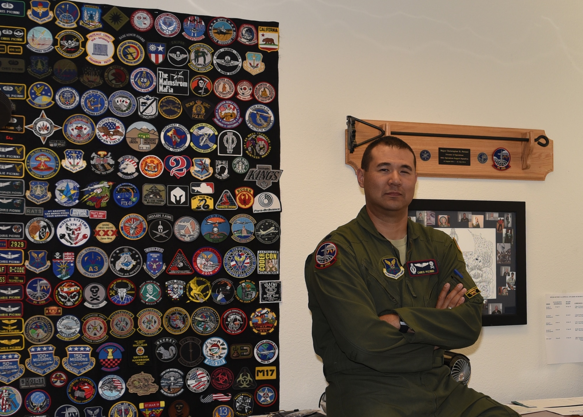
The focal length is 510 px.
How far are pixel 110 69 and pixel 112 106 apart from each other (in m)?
0.17

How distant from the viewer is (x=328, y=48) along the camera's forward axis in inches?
101

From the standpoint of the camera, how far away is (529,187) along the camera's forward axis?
2.75m

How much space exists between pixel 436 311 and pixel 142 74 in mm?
1635

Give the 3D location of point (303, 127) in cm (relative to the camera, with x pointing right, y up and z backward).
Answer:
(6, 39, -251)

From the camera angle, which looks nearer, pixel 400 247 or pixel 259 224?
pixel 400 247

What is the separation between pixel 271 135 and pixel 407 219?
2.59ft

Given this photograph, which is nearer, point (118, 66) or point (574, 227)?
point (118, 66)

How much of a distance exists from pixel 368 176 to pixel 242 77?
870mm

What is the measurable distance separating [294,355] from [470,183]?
4.14ft

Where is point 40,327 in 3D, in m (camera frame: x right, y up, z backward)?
(-1.06, -0.50, -2.18)

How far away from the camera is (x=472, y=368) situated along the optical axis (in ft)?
8.61

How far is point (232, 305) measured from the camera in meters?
2.38

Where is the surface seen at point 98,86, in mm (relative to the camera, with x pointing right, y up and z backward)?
(-866, 547, -2311)

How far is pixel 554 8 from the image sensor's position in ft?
9.29

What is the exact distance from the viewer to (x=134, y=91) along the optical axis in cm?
235

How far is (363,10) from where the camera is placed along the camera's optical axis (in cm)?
260

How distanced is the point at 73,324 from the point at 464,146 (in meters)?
2.06

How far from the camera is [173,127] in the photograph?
7.79 feet

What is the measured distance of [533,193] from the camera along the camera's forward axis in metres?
2.75
